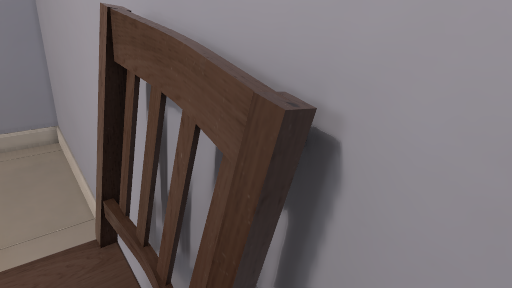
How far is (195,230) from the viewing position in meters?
0.52

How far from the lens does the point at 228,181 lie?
305mm

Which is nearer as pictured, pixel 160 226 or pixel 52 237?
pixel 160 226

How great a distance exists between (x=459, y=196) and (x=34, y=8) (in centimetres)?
176.3

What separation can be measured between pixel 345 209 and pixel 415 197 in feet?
0.21

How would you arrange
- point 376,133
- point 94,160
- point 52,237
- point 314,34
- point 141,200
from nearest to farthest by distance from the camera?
point 376,133 → point 314,34 → point 141,200 → point 94,160 → point 52,237

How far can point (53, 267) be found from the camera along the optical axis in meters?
0.58

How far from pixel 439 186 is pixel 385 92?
72 mm

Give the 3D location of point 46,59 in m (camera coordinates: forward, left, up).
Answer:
(1.496, 1.025, 0.413)

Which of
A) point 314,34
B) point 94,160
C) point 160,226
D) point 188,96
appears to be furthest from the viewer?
point 94,160

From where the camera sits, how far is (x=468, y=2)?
6.59 inches

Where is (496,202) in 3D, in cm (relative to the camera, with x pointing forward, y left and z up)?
(17.7, -13.9, -3.4)

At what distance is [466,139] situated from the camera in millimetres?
182

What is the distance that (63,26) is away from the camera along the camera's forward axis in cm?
101.6

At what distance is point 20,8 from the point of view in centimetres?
135.2

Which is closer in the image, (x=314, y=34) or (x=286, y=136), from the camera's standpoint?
(x=286, y=136)

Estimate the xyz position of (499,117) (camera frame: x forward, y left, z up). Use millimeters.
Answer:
(167, -133, 15)

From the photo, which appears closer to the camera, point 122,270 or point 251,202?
point 251,202

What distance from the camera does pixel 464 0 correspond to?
168 mm

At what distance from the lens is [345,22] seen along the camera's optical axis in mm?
226

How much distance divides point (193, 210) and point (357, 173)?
0.34 metres

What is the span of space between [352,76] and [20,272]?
0.67 metres

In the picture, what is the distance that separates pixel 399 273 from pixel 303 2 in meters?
0.23
